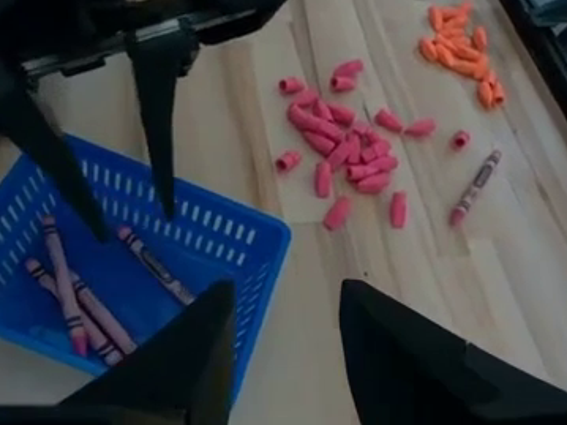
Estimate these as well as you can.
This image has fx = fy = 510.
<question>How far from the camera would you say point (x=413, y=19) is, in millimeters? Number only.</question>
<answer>514</answer>
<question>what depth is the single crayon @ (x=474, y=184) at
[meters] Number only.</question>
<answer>0.42</answer>
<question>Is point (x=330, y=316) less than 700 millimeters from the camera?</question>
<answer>Yes</answer>
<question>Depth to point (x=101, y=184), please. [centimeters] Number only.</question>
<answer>30</answer>
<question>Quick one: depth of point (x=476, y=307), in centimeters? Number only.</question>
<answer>36</answer>
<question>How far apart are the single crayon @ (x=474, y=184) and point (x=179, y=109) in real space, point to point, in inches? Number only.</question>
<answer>9</answer>
